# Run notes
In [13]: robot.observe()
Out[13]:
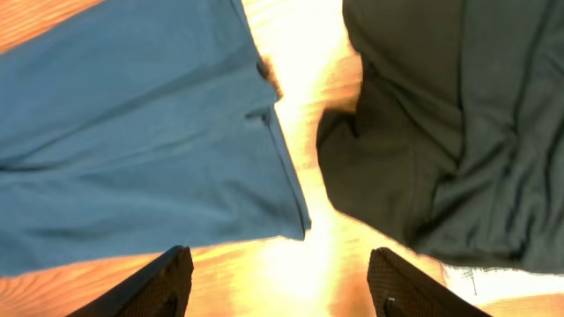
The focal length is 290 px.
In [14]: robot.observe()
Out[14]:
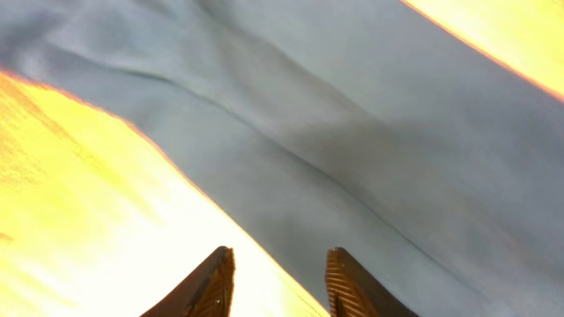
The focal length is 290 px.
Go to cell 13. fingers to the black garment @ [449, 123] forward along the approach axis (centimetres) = 17.8
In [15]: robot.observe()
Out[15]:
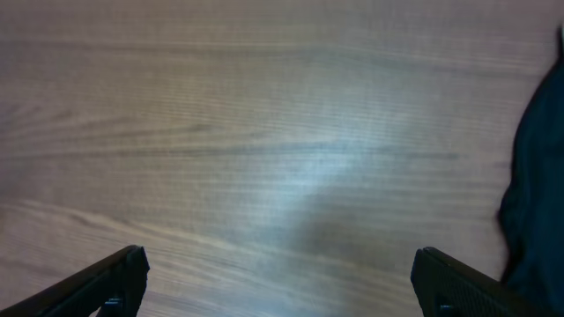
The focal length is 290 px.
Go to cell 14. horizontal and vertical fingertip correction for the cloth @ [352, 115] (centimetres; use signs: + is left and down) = -4.6, -1.9
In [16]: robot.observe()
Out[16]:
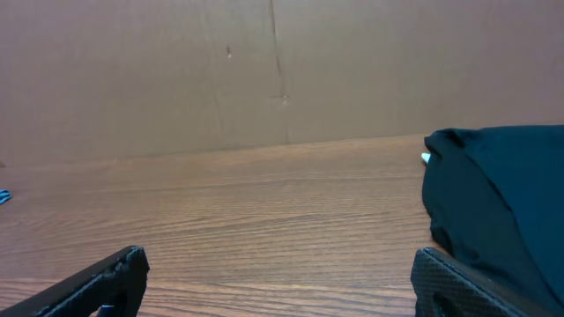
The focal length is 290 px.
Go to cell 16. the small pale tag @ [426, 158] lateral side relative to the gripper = right
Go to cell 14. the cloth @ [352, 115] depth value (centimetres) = 18.3
